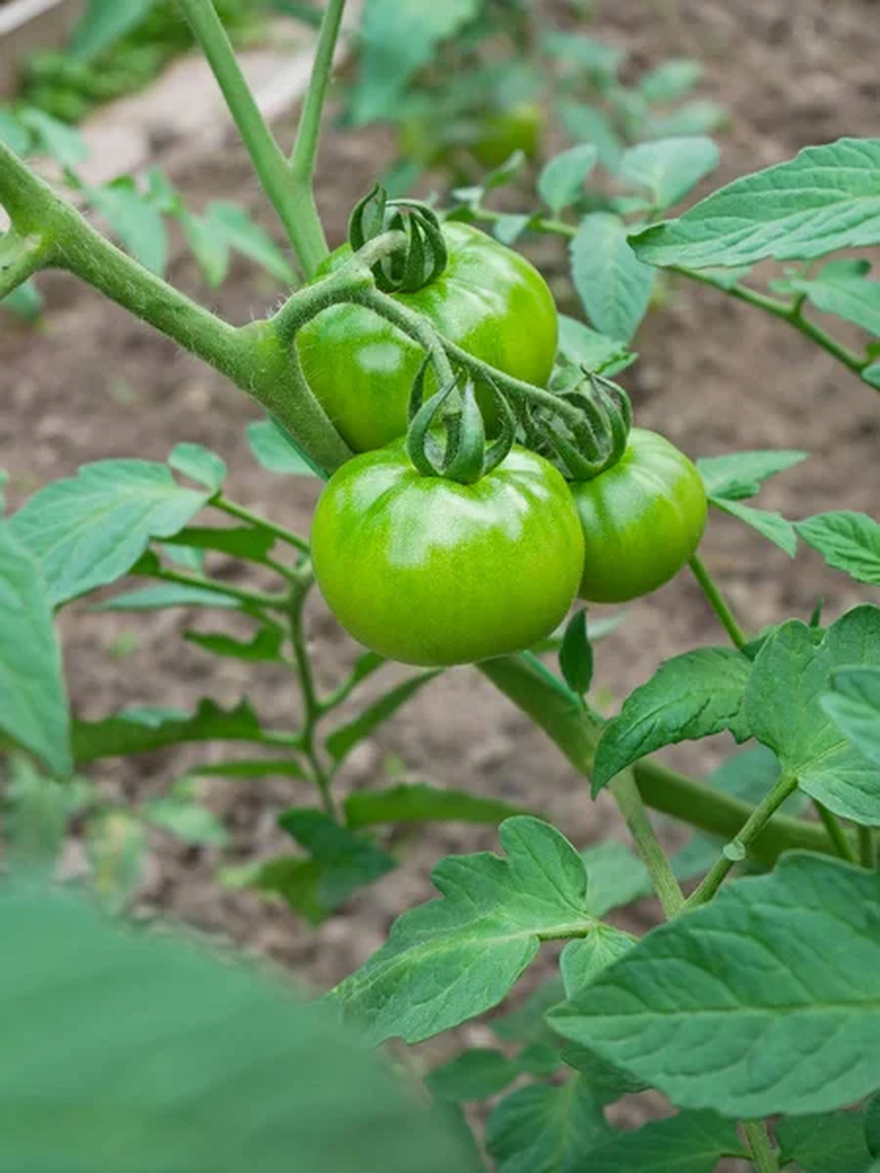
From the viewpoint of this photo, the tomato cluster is 19.8 inches away.
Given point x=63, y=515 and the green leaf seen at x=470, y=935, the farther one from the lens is point x=63, y=515.
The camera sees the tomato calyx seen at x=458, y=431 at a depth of 20.0 inches.
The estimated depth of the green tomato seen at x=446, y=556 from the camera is 19.7 inches.
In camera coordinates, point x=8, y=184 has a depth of 19.4 inches.
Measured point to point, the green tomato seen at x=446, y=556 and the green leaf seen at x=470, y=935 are 3.5 inches apart.
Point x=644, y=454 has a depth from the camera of 22.1 inches.
